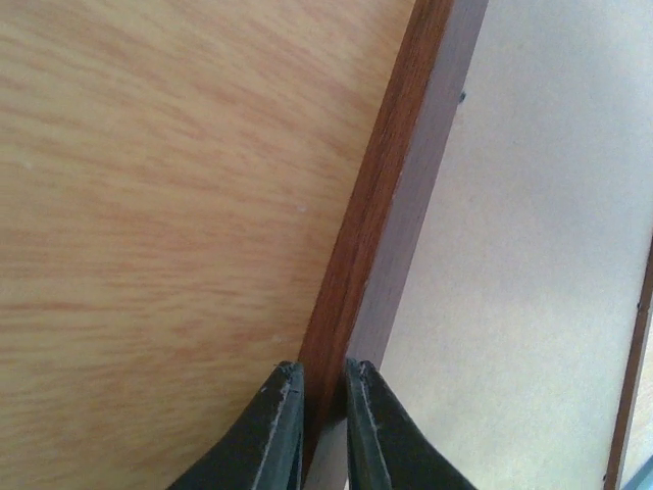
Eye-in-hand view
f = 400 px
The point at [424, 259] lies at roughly 5.1 inches from the camera.
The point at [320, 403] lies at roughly 3.8 inches from the camera.
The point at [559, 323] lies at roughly 8.6 inches from the camera.
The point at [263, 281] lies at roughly 3.8 inches from the camera.
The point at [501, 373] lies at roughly 7.0 inches from the camera.
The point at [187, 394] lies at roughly 3.4 inches from the camera.
